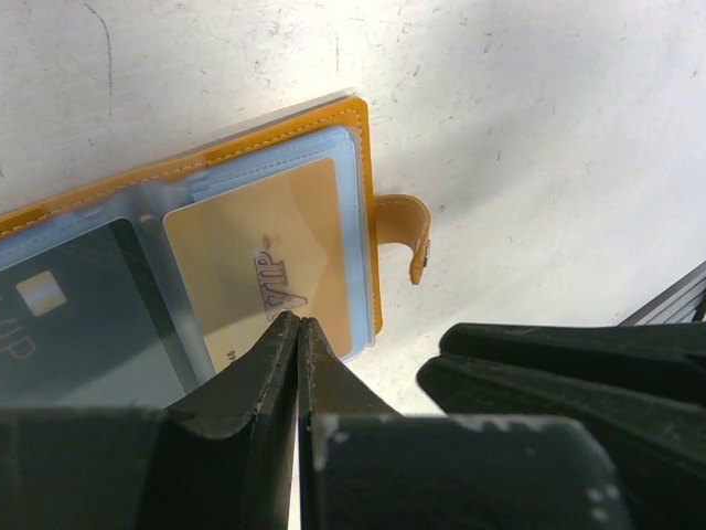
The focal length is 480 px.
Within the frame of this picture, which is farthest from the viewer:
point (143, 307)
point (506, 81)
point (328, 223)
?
point (506, 81)

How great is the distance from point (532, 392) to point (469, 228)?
129 millimetres

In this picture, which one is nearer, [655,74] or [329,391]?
[329,391]

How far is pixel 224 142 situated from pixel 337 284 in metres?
0.072

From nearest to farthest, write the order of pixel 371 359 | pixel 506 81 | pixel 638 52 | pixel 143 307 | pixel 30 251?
1. pixel 30 251
2. pixel 143 307
3. pixel 506 81
4. pixel 371 359
5. pixel 638 52

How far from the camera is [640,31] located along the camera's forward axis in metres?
0.253

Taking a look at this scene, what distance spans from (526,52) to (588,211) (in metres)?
0.142

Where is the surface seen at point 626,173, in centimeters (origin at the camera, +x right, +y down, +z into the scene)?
(17.5, -5.9, 32.1)

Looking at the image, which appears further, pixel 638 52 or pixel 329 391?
pixel 638 52

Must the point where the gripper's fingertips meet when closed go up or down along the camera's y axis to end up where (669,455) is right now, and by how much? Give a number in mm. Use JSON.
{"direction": "down", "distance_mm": 19}

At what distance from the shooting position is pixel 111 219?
0.121m

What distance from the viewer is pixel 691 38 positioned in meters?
0.289

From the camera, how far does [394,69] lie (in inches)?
6.53

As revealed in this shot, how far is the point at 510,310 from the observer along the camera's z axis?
0.309 metres

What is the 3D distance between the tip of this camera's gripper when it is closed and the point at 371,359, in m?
0.098

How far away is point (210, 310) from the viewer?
151mm

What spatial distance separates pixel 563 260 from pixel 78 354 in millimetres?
290

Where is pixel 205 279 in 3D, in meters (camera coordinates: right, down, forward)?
(-0.046, 0.005, 0.146)

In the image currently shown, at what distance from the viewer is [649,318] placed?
1.645 ft

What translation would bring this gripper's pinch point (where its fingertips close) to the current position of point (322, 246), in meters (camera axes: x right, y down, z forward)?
(0.006, -0.025, 0.025)

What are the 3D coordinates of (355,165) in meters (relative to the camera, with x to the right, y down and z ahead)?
(0.001, -0.035, 0.168)

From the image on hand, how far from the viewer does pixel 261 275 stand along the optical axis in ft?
0.522

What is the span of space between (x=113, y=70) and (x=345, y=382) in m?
0.093

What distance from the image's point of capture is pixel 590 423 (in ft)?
0.363

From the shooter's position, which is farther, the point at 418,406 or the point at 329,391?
the point at 418,406

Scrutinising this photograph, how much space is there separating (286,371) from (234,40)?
90mm

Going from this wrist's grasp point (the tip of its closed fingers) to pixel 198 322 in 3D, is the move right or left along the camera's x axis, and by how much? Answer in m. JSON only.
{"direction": "left", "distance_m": 0.033}
